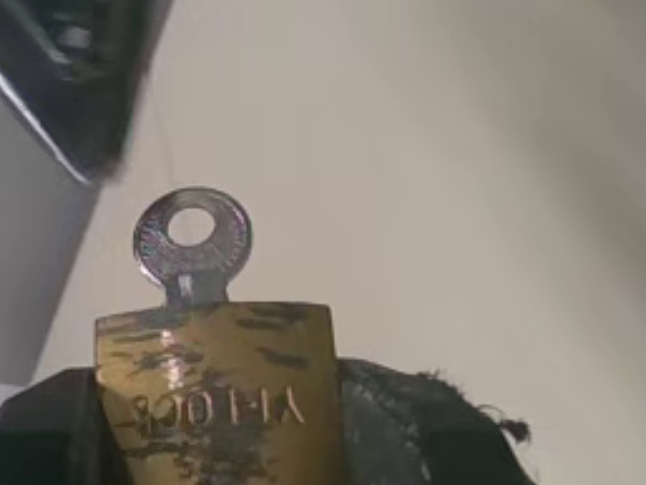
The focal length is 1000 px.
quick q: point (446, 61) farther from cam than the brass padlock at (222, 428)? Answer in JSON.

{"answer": true}

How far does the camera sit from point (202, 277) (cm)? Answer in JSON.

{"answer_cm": 10.4}

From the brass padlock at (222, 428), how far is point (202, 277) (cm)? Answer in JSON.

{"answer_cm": 2.0}

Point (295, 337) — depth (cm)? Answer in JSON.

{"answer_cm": 9.4}

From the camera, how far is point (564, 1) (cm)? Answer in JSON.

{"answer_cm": 26.7}

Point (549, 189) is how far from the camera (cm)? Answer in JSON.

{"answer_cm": 26.0}

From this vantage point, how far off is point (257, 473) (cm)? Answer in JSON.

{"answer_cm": 8.7}

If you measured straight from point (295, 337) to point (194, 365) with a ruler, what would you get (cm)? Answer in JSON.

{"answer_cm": 1.0}

